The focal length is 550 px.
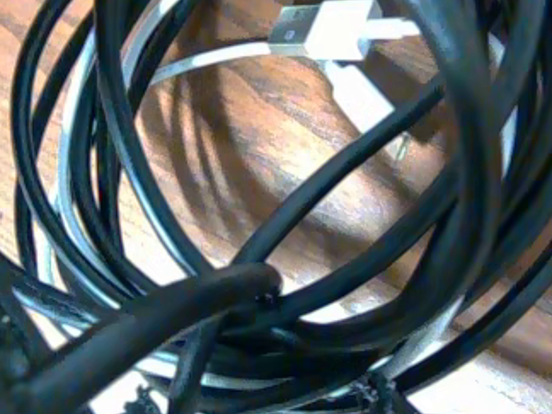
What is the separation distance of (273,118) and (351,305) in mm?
53

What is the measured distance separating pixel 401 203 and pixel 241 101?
5.2 centimetres

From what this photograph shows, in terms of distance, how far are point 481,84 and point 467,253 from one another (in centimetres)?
2.8

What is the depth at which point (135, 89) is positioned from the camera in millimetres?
150

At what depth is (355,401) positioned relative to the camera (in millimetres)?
110

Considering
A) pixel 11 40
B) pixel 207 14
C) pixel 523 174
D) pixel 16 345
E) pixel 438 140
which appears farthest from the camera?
pixel 11 40

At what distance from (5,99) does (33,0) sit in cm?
3.5

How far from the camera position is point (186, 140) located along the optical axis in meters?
0.160

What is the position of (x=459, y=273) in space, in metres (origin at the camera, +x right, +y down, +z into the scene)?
(0.028, 0.010, 0.086)

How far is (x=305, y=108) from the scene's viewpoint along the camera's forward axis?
0.472 ft

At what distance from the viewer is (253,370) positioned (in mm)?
99

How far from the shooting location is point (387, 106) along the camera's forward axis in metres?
0.134

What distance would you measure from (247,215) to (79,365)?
109 mm

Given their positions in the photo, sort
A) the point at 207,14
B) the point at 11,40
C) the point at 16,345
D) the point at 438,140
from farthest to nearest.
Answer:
the point at 11,40 > the point at 207,14 > the point at 438,140 > the point at 16,345

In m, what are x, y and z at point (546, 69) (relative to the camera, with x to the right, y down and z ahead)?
(0.048, -0.025, 0.102)

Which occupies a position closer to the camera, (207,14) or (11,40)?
(207,14)

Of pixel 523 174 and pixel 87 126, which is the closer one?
pixel 523 174

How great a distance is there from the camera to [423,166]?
0.430ft

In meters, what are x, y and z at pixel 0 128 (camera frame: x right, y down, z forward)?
(-0.098, -0.028, 0.194)

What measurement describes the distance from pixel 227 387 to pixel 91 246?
5.5 centimetres

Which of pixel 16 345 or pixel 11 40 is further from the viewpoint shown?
pixel 11 40

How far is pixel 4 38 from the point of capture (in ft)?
0.631

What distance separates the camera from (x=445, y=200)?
0.290 feet
